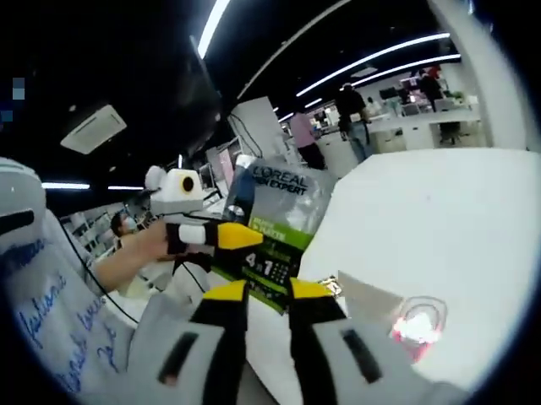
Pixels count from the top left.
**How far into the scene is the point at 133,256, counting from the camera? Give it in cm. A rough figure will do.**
22 cm.

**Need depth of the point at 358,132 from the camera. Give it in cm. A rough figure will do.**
197 cm.

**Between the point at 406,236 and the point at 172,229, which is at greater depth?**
The point at 406,236.

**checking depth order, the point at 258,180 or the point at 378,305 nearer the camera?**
The point at 378,305.

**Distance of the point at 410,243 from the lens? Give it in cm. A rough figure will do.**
29 cm.

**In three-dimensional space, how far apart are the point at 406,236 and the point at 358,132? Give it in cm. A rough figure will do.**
210 cm.

